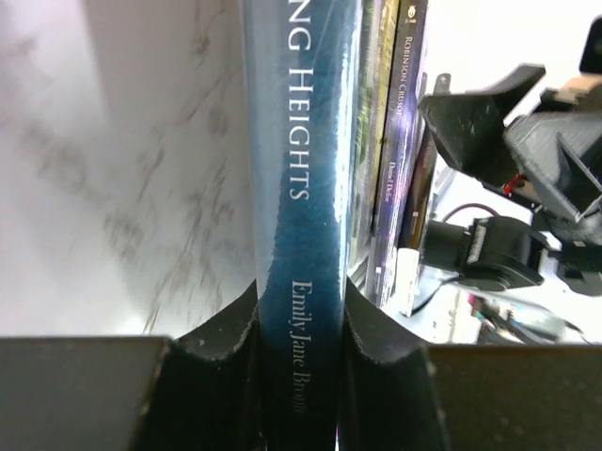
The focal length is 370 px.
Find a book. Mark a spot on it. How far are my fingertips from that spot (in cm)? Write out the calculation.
Where the fingertips would meet: at (302, 272), depth ≈ 14.9 cm
Book: at (302, 42), depth ≈ 6.3 cm
Ahead = object depth - fingertip depth = 6.3 - 14.9 = -8.6 cm
Right of the fingertips ≈ 0.1 cm
Down from the fingertips ≈ -5.0 cm
Straight-line distance = √(ahead² + right² + down²) = √((-8.6)² + 0.1² + (-5.0)²) = 9.9 cm
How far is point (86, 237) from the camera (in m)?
0.12
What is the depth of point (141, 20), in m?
0.12
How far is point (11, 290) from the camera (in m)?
0.10
